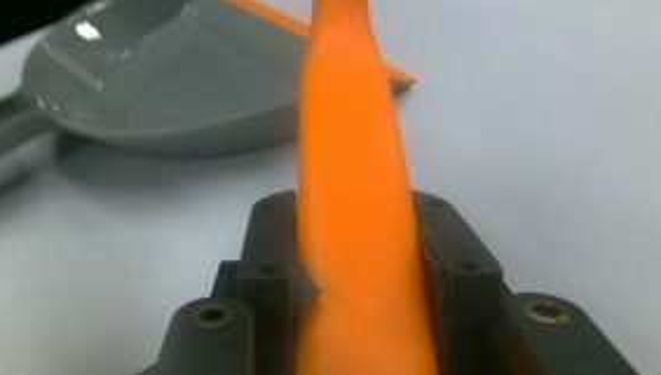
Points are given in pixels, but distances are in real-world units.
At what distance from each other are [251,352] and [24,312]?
16.1 cm

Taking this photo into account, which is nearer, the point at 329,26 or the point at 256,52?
the point at 329,26

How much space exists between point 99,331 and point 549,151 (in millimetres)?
181

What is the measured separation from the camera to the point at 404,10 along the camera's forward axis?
0.300 metres

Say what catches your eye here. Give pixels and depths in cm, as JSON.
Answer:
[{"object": "handle", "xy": [350, 99], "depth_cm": 9.4}]

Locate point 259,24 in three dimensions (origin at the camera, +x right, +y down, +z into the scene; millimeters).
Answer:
(-42, -96, 301)

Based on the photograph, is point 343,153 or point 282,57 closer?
point 343,153

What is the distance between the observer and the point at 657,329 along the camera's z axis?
149 millimetres

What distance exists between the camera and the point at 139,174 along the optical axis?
0.749ft

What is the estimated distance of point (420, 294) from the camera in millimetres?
80

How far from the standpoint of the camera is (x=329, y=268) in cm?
8.1

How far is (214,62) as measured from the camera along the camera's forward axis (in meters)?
0.285

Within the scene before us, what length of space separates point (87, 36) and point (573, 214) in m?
0.263

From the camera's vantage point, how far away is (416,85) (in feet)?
0.809

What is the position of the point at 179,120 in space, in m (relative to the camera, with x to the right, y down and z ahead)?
(-0.076, -0.033, 0.252)

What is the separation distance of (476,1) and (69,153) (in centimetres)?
23.4

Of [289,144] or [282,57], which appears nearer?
[289,144]

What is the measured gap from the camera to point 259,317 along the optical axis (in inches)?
2.90
